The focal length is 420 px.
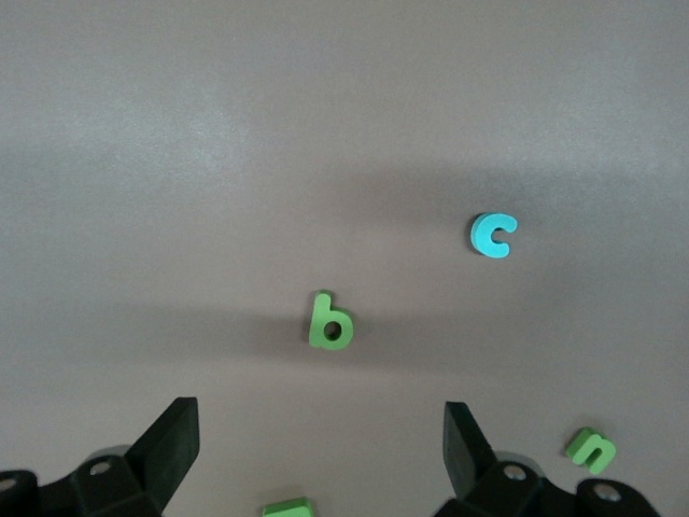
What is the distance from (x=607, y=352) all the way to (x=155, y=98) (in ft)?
0.992

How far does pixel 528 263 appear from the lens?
0.802ft

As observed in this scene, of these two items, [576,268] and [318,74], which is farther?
[576,268]

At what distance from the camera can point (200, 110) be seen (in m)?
0.218

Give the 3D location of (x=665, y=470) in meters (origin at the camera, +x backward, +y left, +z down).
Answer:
(-0.281, -0.215, 0.140)

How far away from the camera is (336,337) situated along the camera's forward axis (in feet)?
0.797

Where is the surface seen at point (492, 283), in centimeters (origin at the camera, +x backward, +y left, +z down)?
(-24.6, -8.5, 1.2)

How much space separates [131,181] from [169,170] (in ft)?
0.070

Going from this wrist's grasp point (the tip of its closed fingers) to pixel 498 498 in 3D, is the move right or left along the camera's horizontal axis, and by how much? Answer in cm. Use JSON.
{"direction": "right", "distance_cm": 4.5}

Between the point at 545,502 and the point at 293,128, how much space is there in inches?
7.62

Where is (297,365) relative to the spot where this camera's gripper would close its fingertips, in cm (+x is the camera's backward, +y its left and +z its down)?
(-8.8, 2.0, 0.0)

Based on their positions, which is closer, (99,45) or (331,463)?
(99,45)

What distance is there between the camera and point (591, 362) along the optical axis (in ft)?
0.855

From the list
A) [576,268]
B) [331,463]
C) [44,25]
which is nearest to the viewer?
[44,25]

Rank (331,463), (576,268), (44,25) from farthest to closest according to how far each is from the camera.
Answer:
1. (331,463)
2. (576,268)
3. (44,25)

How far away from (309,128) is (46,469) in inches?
10.41

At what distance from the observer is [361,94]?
0.720 ft

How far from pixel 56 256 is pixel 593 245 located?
0.308 meters

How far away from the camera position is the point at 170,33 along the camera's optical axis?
0.209 metres

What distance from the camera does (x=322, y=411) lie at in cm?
26.0

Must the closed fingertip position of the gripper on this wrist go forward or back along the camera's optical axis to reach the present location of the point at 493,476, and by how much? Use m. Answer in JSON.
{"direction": "back", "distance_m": 0.061}

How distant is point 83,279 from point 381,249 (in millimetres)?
170

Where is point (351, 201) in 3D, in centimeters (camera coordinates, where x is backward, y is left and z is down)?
(-23.2, -0.2, -3.4)

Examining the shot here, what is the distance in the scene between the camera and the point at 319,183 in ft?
0.751

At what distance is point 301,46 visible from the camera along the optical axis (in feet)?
0.699

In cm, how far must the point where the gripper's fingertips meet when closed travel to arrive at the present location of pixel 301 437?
11.1

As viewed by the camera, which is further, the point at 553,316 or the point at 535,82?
the point at 553,316
